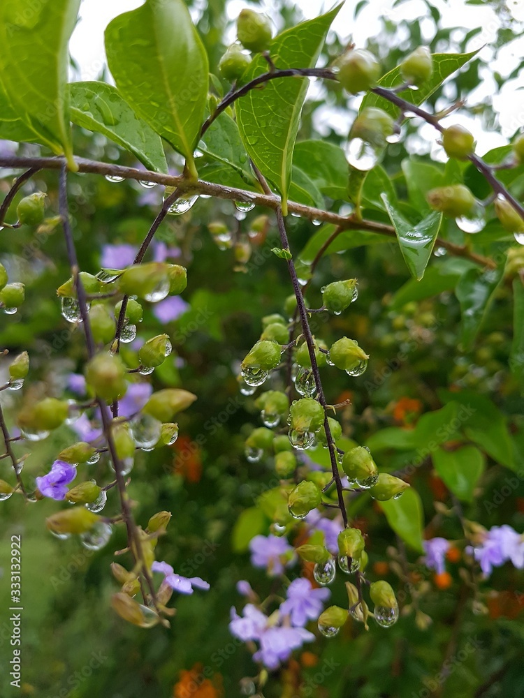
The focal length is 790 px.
How far away from the viewer does the unripe green fruit at column 452, row 200 sit? Roughly is fine.
Answer: 14 centimeters
What is the true 3D distance from the green leaf at column 280, row 101 to the small purple blossom at column 178, row 579? Roughly is fine.
Answer: 10 centimeters
Along the viewing direction, how far away is the small purple blossom at column 178, row 579? Roughly is fine.
Answer: 16 centimeters
